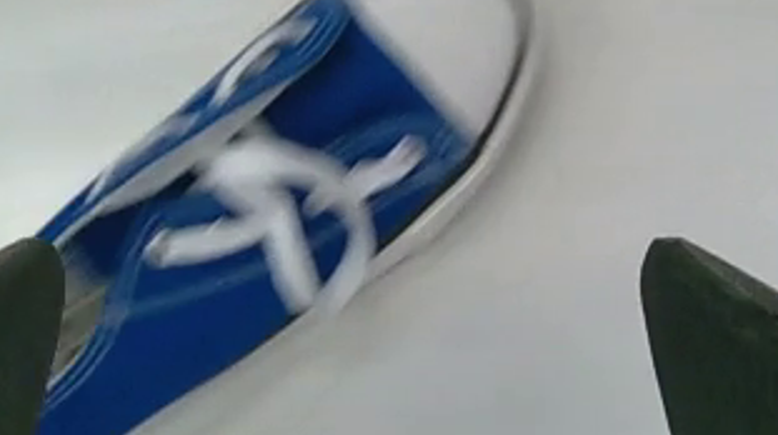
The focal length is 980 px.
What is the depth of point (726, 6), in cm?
37.3
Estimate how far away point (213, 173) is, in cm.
28.3
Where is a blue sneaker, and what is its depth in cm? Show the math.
Location: (351, 131)
Edge pixels: (175, 114), (330, 311)
Size in the image = √((330 − 175)² + (311 − 114)²) = 251 px
Actual size ≈ 8.1 cm
Distance from the camera = focal length × actual size ÷ size in the image = 980 × 8.1 ÷ 251 = 31.6 cm
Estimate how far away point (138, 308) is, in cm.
28.8
